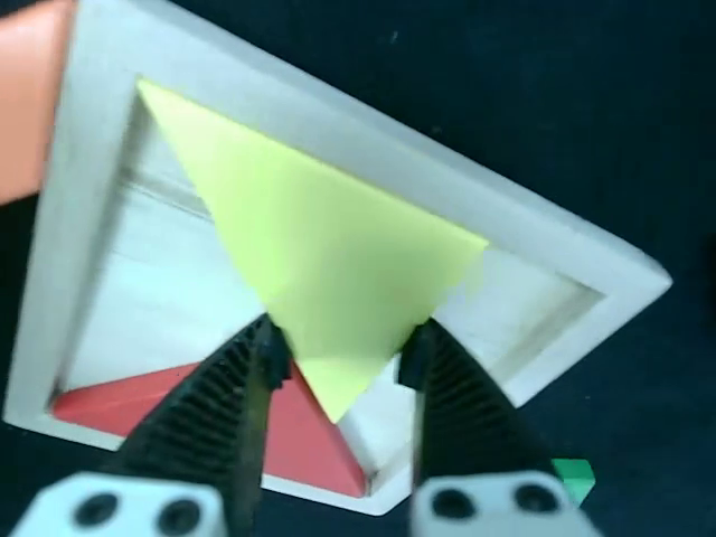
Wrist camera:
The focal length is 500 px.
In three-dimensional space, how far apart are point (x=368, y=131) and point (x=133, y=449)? 7.1 centimetres.
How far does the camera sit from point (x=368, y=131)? 9.9 centimetres.
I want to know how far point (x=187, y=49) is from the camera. 9.0 centimetres.
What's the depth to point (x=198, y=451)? 8.6 centimetres.
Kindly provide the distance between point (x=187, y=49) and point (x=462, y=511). 9.0 centimetres.
